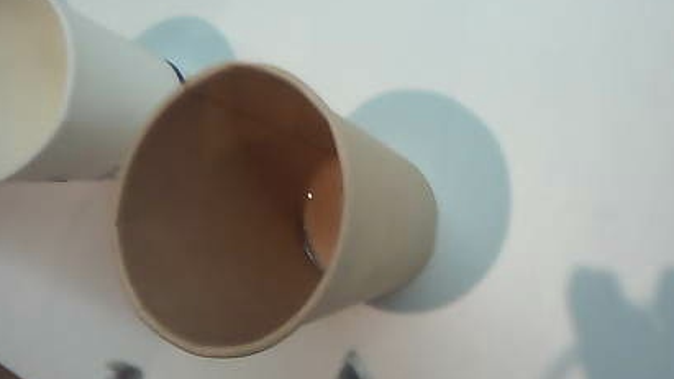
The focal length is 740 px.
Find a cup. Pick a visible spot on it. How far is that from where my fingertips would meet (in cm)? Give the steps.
Where the fingertips would meet: pixel (243, 370), depth ≈ 9.6 cm
Cup: pixel (268, 217), depth ≈ 26.4 cm
Ahead = object depth − fingertip depth = 26.4 − 9.6 = 16.8 cm
Right of the fingertips ≈ -0.7 cm
Down from the fingertips ≈ 1.2 cm
Distance = √(ahead² + right² + down²) = √(16.8² + (-0.7)² + 1.2²) = 16.9 cm
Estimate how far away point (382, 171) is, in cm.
20.5
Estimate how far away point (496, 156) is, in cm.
25.8
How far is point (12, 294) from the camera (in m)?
0.35
